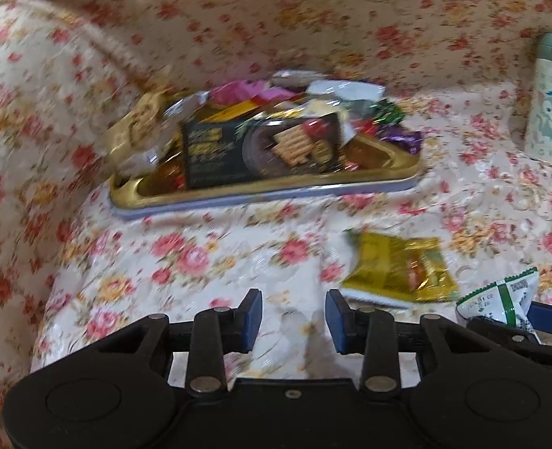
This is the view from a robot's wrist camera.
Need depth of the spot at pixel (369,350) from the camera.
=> 7.3 cm
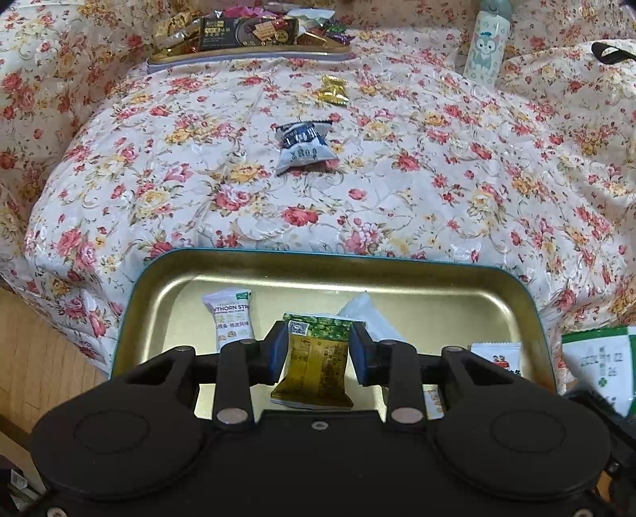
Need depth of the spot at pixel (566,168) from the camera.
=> 30.0 cm
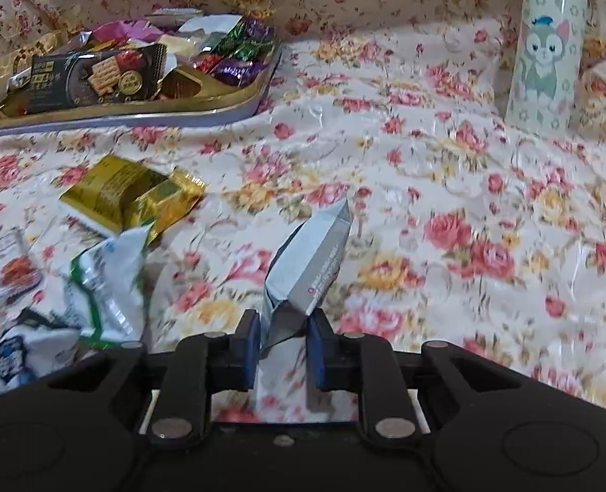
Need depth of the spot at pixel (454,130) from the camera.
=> 27.6 cm
